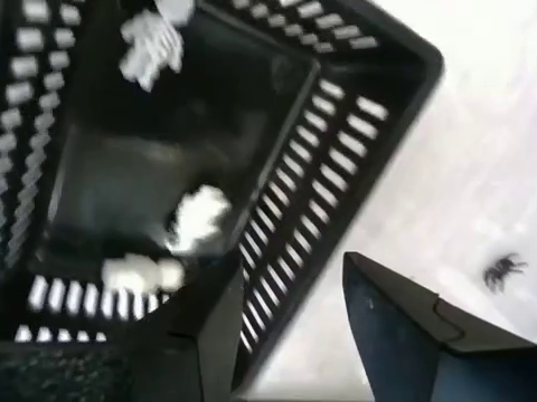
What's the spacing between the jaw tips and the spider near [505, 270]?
My estimate: 23.5 cm.
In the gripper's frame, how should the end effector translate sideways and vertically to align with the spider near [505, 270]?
Move 17.1 cm to the right and 8.3 cm down.
